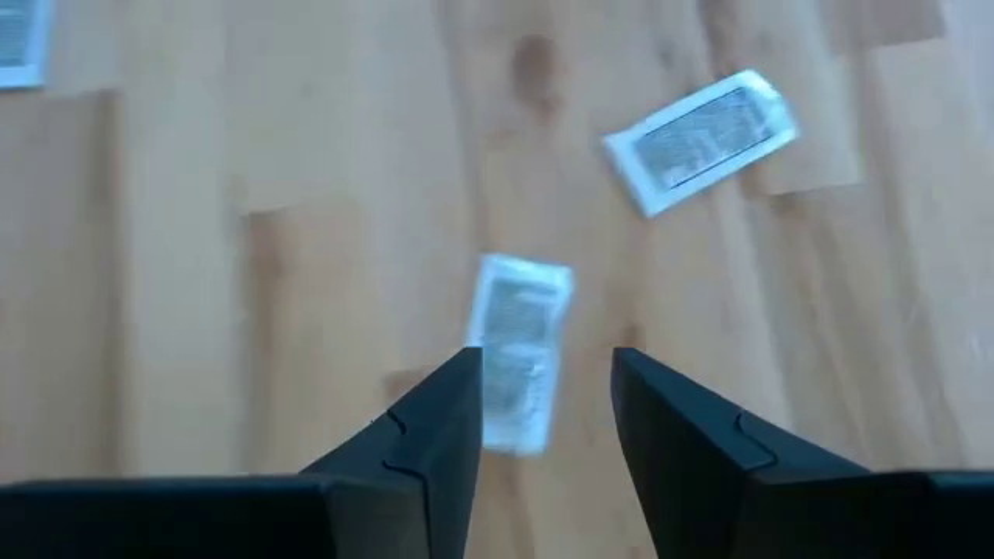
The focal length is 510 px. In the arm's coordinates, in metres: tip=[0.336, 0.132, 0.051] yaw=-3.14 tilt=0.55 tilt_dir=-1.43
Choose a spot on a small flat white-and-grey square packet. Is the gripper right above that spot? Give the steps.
Small flat white-and-grey square packet: at (517, 350)
Going straight down, the gripper lands at: (554, 369)
Error right in the image ~ -0.013 m
Error up in the image ~ 0.006 m
Image right, in the arm's axes = (cos(yaw), sin(yaw)) = (cos(-3.14), sin(-3.14)) = (-1.000, -0.002)
Image up, in the arm's axes = (-sin(yaw), cos(yaw)) = (0.002, -1.000)
Move = error right * image right + error up * image up = -0.013 * (-1.000, -0.002) + 0.006 * (0.002, -1.000) = (0.013, -0.006) m
Target = tip + move = (0.336, 0.132) + (0.013, -0.006) = (0.349, 0.126) m
Distance to move = sqrt(0.013**2 + (-0.006)**2) = 0.014 m
Lined up (within 0.02 m)? 0.014 < 0.02, so yes
